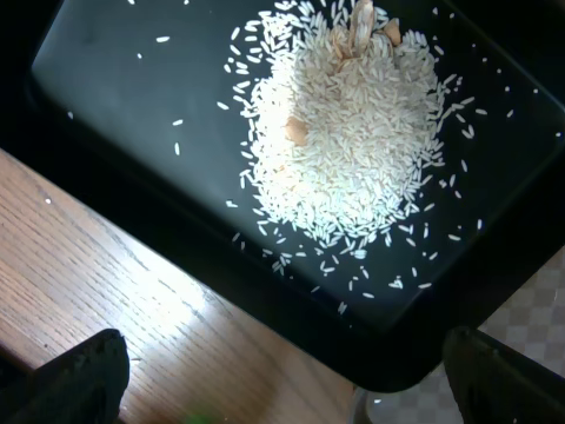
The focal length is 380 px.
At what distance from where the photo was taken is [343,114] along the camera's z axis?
0.196 metres

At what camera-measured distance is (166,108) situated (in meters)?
0.201

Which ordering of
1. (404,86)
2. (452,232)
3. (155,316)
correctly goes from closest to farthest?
1. (404,86)
2. (452,232)
3. (155,316)

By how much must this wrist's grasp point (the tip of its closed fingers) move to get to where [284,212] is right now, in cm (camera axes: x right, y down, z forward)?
(0.2, -3.4, 12.0)

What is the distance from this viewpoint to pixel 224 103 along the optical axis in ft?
0.653

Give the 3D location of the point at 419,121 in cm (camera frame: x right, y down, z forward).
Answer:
(7.1, -4.7, 19.7)

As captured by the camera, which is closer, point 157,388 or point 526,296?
point 526,296

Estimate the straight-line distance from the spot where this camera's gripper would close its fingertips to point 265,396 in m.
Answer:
0.187

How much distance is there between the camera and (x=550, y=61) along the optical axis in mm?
178

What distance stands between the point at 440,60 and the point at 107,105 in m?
0.173

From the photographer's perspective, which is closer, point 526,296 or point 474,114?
point 474,114

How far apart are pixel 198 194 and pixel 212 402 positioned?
14.8 cm

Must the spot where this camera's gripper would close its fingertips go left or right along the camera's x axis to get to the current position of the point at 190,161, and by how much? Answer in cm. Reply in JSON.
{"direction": "left", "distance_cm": 5.0}

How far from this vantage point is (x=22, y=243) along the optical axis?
0.229 m

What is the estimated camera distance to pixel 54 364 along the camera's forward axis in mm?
74

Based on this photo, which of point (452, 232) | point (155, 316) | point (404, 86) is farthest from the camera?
point (155, 316)

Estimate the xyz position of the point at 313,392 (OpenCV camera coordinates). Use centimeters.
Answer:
(2.1, 12.2, 25.6)

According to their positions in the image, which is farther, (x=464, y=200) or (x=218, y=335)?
(x=218, y=335)

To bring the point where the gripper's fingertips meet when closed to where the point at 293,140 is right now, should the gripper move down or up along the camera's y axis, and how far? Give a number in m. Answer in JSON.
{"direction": "up", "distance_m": 0.072}

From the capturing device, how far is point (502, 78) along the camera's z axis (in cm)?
19.1

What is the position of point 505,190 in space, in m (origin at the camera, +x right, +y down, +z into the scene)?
(0.122, -0.012, 0.208)

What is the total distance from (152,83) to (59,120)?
56 mm

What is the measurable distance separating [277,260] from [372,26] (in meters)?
0.133

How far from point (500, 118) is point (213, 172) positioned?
154mm

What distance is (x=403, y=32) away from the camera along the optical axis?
18.7 centimetres

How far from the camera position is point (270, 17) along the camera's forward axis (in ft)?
0.612

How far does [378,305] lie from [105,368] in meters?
0.175
